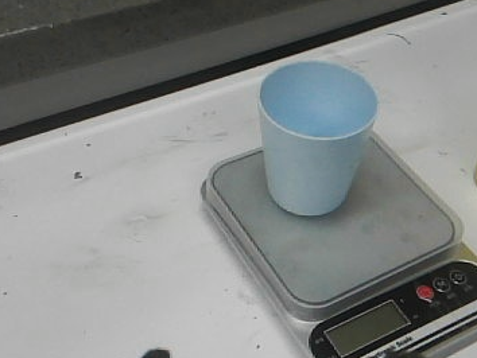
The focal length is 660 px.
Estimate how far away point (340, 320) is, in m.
0.420
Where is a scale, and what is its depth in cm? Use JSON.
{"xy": [375, 276], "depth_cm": 42.8}
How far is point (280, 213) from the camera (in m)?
0.456
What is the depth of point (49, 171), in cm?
52.1
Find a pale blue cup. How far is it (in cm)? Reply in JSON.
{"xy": [318, 106], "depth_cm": 44.1}
